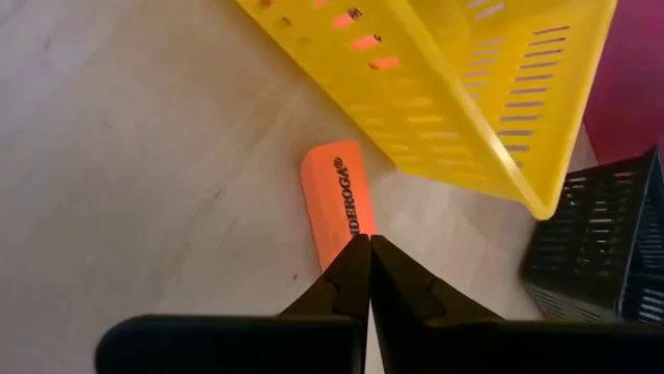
(1) Which one is closer to the lens, the spot at pixel (453, 214) or the spot at pixel (552, 86), in this image?
Solution: the spot at pixel (552, 86)
(2) Can you tell me whether the spot at pixel (494, 73) or the spot at pixel (566, 287) is closer to the camera?
Solution: the spot at pixel (494, 73)
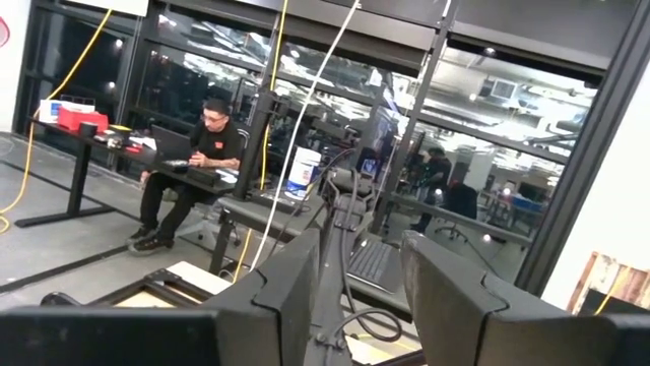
(3) Which one is closer to the lens, the spot at pixel (586, 86) or the spot at pixel (514, 294), in this image?
Solution: the spot at pixel (514, 294)
(4) Can you tell me whether the spot at pixel (404, 216) or the spot at pixel (205, 154) is closer to the camera?
Solution: the spot at pixel (205, 154)
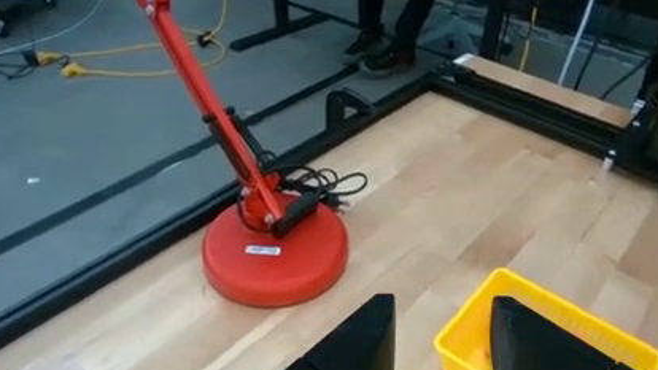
(5) Which one is closer to the lens, the spot at pixel (50, 11) or the spot at pixel (231, 118), in this image?
Solution: the spot at pixel (231, 118)
(6) Can you tell me whether the spot at pixel (630, 307) or the spot at pixel (569, 213) is closer to the camera?
Solution: the spot at pixel (630, 307)
